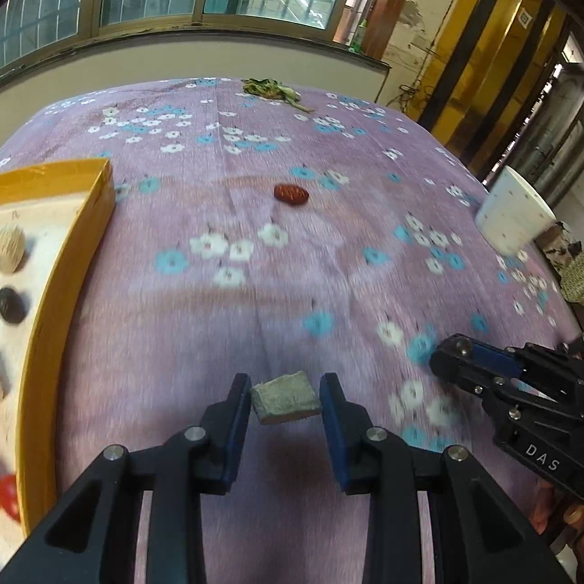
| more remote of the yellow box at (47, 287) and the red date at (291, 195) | red date |
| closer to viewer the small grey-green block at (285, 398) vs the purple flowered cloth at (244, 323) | small grey-green block |
